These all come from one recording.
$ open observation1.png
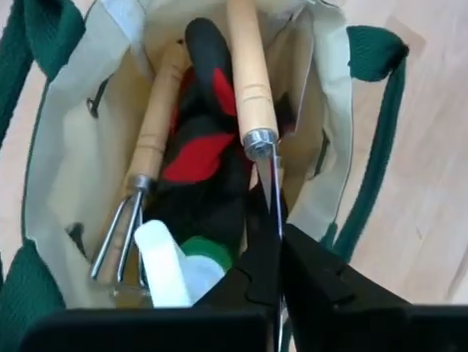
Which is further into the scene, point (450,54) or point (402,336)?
Point (450,54)

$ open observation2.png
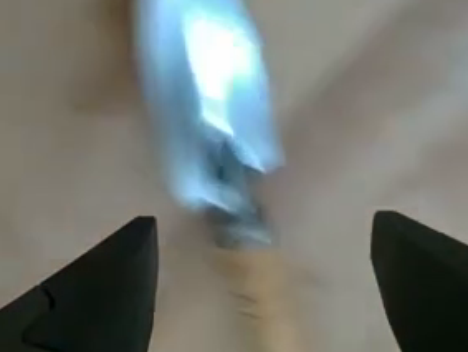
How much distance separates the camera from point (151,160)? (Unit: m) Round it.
0.15 metres

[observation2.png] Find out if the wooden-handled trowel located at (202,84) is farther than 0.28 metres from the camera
No

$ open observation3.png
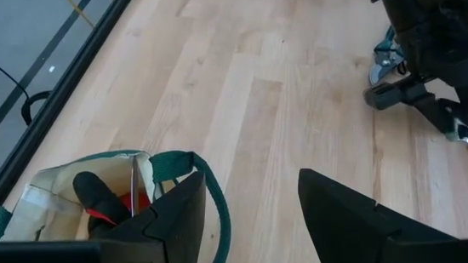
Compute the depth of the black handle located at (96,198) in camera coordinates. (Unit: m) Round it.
0.24 metres

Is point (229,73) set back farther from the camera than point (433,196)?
Yes

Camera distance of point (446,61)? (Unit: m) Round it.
0.31 metres

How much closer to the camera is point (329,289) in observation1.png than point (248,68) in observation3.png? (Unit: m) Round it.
0.41 metres

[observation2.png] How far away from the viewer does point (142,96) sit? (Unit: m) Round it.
0.14 metres

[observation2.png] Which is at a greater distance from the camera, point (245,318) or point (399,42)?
Point (245,318)

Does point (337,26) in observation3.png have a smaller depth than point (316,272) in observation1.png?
No

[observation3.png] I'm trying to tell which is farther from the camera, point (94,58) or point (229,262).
Point (94,58)

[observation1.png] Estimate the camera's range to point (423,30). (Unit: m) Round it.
0.33 metres

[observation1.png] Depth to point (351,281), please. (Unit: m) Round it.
0.07 metres

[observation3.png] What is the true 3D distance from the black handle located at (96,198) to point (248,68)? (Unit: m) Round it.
0.32 metres

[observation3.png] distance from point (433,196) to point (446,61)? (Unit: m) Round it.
0.17 metres

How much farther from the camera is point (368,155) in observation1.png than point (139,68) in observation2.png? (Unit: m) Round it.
0.17 metres

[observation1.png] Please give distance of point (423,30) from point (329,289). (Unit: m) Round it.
0.37 metres

